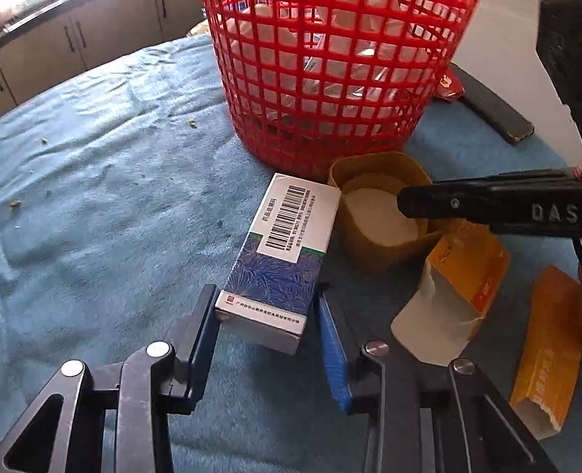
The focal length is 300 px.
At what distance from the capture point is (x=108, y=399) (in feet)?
0.205

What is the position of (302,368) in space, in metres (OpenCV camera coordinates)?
(0.006, 0.063, 0.131)

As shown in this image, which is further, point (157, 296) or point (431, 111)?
point (431, 111)

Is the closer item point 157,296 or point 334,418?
point 334,418

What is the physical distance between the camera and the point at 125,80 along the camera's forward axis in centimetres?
27.7

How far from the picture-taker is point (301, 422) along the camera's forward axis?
116 mm

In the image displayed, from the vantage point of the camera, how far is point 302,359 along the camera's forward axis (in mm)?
133

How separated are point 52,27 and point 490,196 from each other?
137.2 centimetres

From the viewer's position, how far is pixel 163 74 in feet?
0.918

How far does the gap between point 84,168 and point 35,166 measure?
0.070 meters

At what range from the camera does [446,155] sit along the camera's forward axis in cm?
22.5

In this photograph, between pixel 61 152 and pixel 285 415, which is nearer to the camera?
pixel 285 415

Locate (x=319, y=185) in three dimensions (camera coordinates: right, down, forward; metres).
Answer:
(0.014, -0.025, 0.143)

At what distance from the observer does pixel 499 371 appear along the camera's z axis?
12.7 cm

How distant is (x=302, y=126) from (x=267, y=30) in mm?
60

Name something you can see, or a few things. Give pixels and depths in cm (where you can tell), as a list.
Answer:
- cup [375, 208]: 17.8 cm
- red mesh basket [342, 24]
- barcode [285, 217]: 13.1 cm

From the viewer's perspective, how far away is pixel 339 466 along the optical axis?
0.104 meters

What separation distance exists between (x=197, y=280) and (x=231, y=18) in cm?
13.7
